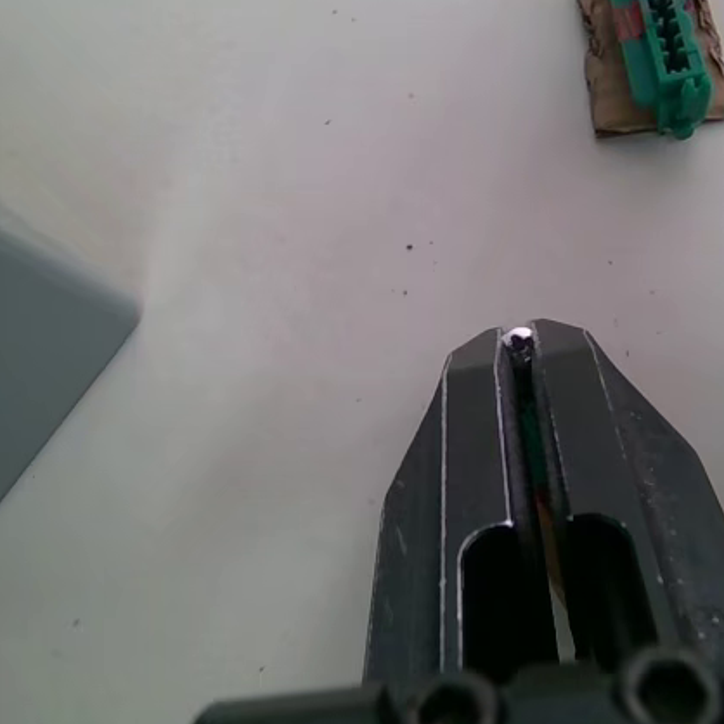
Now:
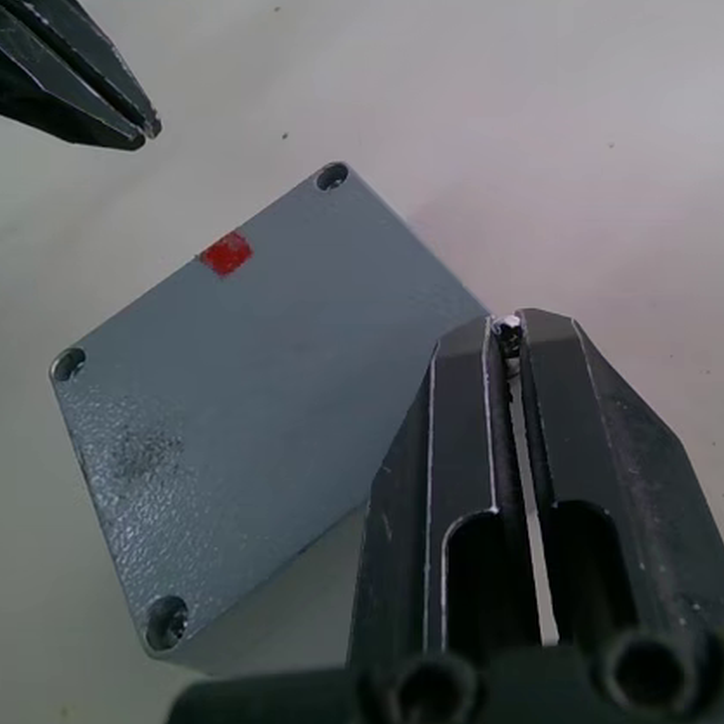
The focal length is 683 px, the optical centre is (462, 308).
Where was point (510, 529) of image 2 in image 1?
on the gripper
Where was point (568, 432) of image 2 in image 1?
on the gripper
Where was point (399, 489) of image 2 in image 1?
on the gripper
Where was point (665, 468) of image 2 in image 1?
on the gripper
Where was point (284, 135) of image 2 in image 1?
out of view
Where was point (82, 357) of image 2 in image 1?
moved
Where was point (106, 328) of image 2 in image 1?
out of view
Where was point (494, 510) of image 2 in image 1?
on the gripper
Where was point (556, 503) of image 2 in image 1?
on the gripper
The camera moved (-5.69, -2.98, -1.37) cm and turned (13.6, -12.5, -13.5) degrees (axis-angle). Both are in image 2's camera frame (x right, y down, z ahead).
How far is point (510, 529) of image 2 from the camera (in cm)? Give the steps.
Match in image 1: it moves with the camera, so can't triangulate
Estimated depth ≈ 6.3 cm
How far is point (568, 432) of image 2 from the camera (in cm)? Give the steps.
Match in image 1: it moves with the camera, so can't triangulate
Estimated depth ≈ 6.8 cm
